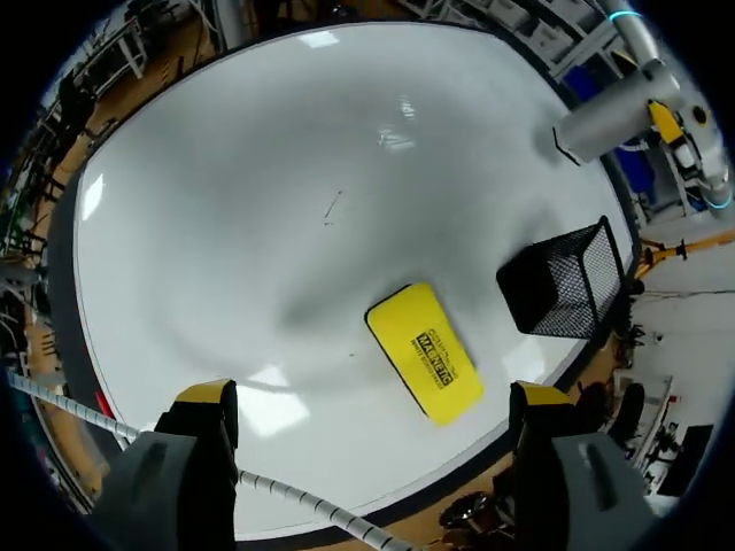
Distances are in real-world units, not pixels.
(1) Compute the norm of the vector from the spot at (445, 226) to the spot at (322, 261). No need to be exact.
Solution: Around 11cm.
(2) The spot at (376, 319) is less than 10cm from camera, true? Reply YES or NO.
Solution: NO.
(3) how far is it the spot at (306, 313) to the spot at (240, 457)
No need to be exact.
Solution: Around 15cm.
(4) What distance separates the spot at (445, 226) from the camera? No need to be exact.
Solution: Around 20cm.
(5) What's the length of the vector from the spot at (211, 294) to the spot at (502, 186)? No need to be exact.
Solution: Around 29cm.
